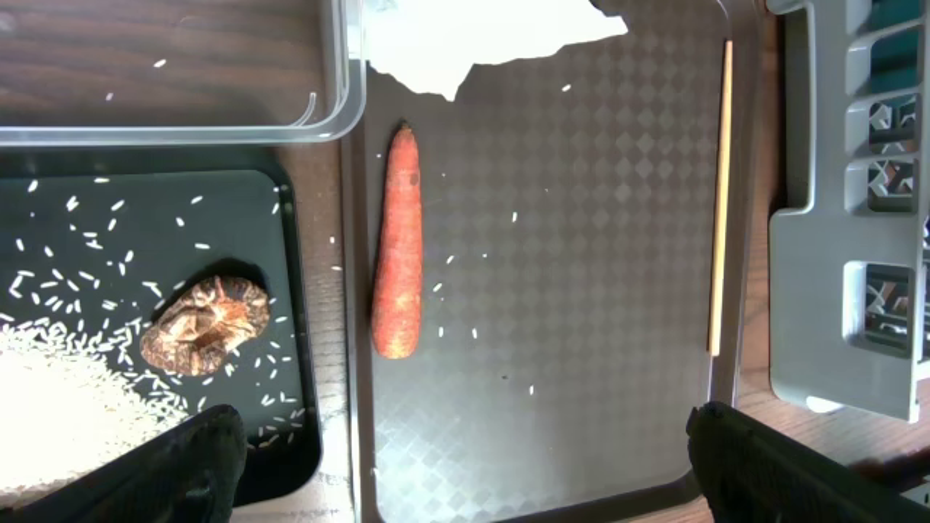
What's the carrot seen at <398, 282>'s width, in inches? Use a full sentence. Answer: The span of the carrot seen at <398, 282> from edge to edge is 0.9 in.
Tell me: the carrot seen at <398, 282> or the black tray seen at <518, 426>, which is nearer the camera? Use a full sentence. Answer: Between the carrot seen at <398, 282> and the black tray seen at <518, 426>, the one closer to the camera is the carrot.
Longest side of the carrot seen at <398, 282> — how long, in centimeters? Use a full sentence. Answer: The physical length of the carrot seen at <398, 282> comes to roughly 14.0 cm.
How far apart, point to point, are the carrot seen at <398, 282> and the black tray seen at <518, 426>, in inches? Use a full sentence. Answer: A straight line from the carrot seen at <398, 282> to the black tray seen at <518, 426> would be 5.6 in long.
